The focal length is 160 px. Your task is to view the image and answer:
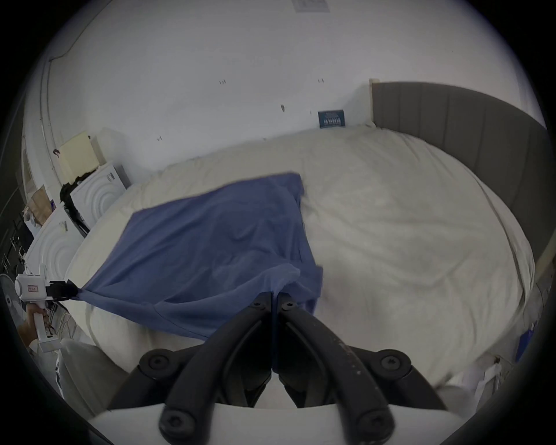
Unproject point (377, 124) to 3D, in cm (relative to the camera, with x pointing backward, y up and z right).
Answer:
(-73.9, 57.9, 58.6)

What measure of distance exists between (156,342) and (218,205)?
29.3 cm

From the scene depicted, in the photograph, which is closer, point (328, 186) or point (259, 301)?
point (259, 301)

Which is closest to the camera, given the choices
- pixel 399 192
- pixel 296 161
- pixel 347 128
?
pixel 399 192

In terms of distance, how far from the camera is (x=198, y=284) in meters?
0.22

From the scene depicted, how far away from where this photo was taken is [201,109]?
86.6cm

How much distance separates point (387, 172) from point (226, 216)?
1.337 ft

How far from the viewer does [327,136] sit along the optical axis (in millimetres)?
704

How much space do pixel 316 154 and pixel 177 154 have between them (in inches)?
44.07

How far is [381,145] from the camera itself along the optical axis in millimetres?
497

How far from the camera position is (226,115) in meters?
0.91

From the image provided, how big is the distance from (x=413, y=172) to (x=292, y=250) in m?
0.39

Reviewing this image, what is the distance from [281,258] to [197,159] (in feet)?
3.25

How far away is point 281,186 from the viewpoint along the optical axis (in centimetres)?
35.2

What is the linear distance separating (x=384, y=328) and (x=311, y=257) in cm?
14.1

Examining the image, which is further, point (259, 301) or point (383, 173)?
point (383, 173)

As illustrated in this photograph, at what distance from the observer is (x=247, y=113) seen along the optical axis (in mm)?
905

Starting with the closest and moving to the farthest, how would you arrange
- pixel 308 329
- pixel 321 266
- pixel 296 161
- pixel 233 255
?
pixel 308 329 → pixel 321 266 → pixel 233 255 → pixel 296 161

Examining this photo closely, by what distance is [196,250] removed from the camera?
0.892 ft

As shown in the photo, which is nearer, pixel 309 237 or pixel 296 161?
pixel 309 237

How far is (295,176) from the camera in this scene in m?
0.39

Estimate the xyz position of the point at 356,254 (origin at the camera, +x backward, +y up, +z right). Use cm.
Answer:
(-22.4, -4.7, 11.7)

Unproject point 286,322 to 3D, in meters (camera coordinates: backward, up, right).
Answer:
(-0.073, -0.050, 0.004)
